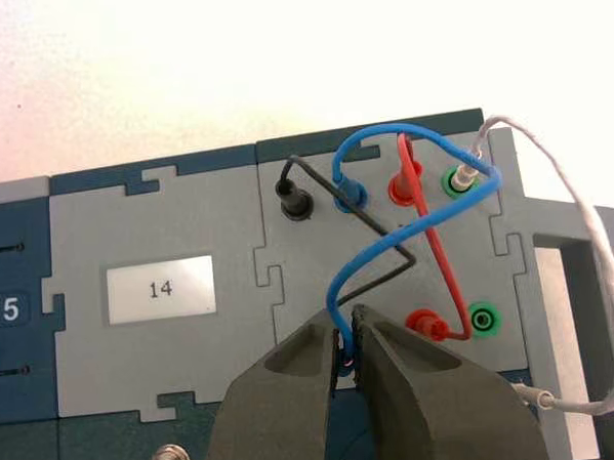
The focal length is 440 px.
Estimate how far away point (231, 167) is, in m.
0.20
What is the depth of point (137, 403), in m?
0.19
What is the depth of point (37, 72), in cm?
31.0
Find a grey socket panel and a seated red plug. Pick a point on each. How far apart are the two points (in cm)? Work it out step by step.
Grey socket panel: pixel (298, 277), depth ≈ 18.6 cm
Seated red plug: pixel (426, 324), depth ≈ 17.4 cm
Difference in the image plane ≈ 5.5 cm
Depth difference = 18.6 - 17.4 = 1.2 cm
Straight-line distance = sqrt(difference in the image plane^2 + depth difference^2) = sqrt(5.5^2 + 1.2^2) = 5.6 cm
